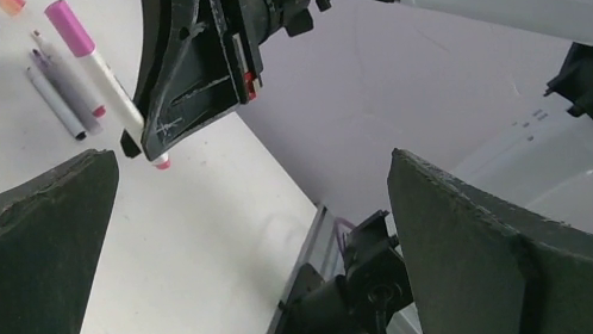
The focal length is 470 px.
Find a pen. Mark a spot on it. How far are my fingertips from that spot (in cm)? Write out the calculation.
Where the fingertips would meet: at (249, 160), depth ≈ 14.9 cm
Pen: at (67, 117), depth ≈ 43.0 cm
Forward = object depth − fingertip depth = 43.0 − 14.9 = 28.1 cm
Right of the fingertips ≈ -16.8 cm
Down from the fingertips ≈ -0.5 cm
Distance = √(forward² + right² + down²) = √(28.1² + (-16.8)² + (-0.5)²) = 32.7 cm
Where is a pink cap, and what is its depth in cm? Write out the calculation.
Pixel: (60, 12)
Edge pixels: (53, 4), (88, 55)
Size in pixels = √((88 − 53)² + (55 − 4)²) = 62 px
True size ≈ 3.1 cm
Distance = focal length × true size ÷ size in pixels = 470 × 3.1 ÷ 62 = 23.5 cm
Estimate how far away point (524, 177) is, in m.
0.382
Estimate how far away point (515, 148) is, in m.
0.389
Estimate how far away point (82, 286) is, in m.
0.123
